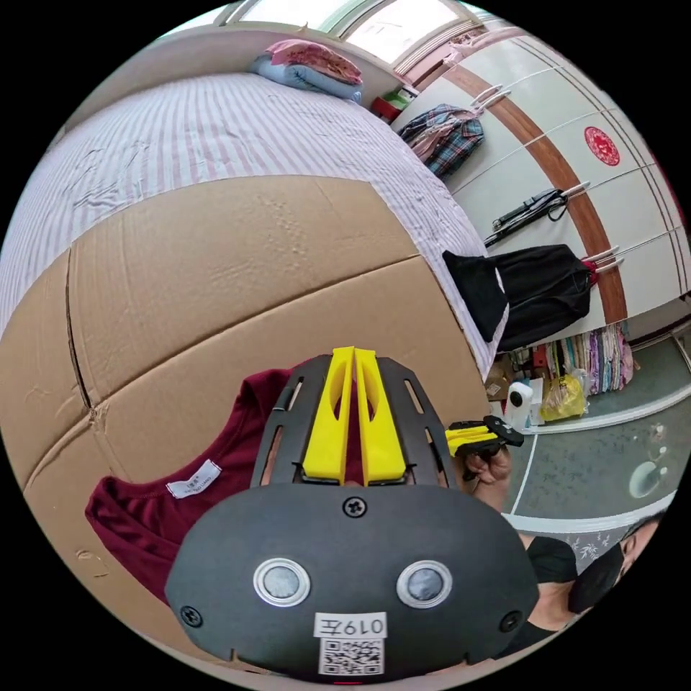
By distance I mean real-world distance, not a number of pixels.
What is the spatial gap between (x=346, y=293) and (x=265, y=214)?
0.280m

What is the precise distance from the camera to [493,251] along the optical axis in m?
2.007

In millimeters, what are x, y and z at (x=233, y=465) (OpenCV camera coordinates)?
(-188, 185, 267)

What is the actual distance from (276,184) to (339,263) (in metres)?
0.301

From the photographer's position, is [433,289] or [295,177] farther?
[433,289]

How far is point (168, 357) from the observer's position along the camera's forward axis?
0.256 meters

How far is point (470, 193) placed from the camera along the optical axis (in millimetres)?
1837

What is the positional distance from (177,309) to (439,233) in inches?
44.87

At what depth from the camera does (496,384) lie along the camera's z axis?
2.376 metres

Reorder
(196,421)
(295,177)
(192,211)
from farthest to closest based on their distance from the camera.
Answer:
(295,177), (192,211), (196,421)

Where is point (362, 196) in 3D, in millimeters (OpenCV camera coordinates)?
(46, -548, 603)

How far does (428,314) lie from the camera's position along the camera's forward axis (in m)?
0.619

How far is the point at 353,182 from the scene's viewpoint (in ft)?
1.970

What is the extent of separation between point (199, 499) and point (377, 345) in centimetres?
47.9

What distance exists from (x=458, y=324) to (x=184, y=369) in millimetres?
830

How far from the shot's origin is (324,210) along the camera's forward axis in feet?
1.615

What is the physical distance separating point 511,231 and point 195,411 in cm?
302.0

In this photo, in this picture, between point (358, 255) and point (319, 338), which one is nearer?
point (319, 338)

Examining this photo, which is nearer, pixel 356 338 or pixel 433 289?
pixel 356 338

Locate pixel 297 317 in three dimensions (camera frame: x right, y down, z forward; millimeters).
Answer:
(-103, -66, 393)

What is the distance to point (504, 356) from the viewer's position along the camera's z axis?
2548mm

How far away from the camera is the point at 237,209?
359 millimetres

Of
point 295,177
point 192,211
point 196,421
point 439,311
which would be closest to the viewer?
point 196,421
